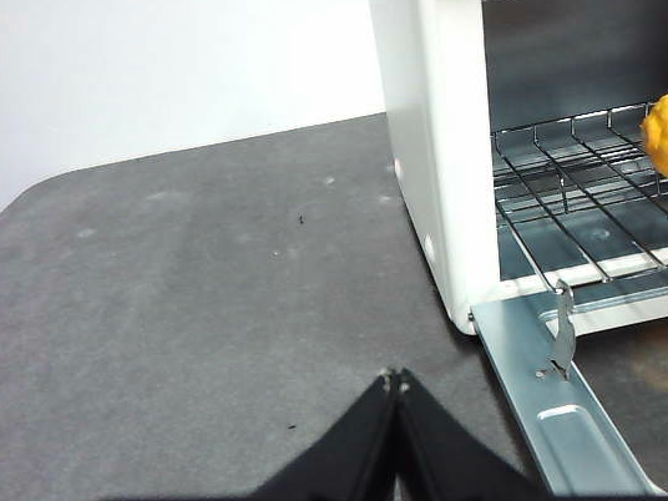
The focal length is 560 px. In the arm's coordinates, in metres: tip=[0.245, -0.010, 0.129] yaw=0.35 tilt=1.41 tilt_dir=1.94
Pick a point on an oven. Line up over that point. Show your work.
Oven: at (524, 80)
Spot straight below the gripper: below the picture
Offset right in the picture ≈ 0.099 m
Offset up in the picture ≈ 0.363 m
Picture right, in the arm's axes = (cos(yaw), sin(yaw)) = (cos(0.35), sin(0.35)) = (0.939, 0.343)
Picture up, in the arm's axes = (-sin(yaw), cos(yaw)) = (-0.343, 0.939)
Move = offset right * picture right + offset up * picture up = 0.099 * (0.939, 0.343) + 0.363 * (-0.343, 0.939) = (-0.032, 0.375) m
New position = tip + move = (0.245, -0.010) + (-0.032, 0.375) = (0.213, 0.365) m
Length of the move = sqrt((-0.032)^2 + 0.375^2) = 0.376 m
Already lined up (within 0.02 m)? 0.376 >= 0.02, so no
